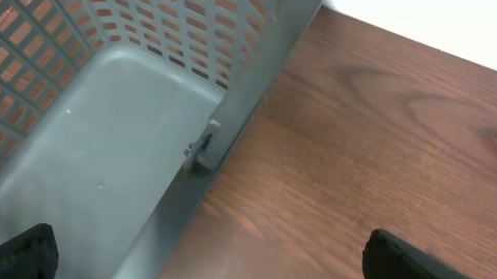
Tell me whether the grey basket at (116, 41) sits left of the fingers. Answer: Yes
how much further does the gripper need to advance to be level with the grey basket at (116, 41)
(in inches) Digits only. Answer: 15.3
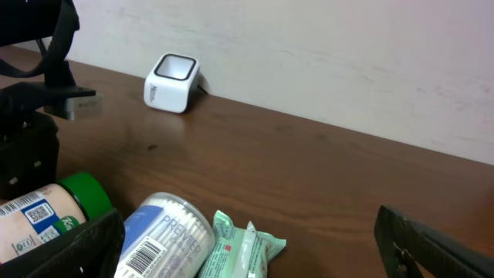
Tell me whether the white cube scanner at (170, 85) sits left of the fingers. Answer: Yes
how much further does the gripper need to advance to be level with the white cube scanner at (170, 85)
(in inches) Digits only. Answer: 16.2
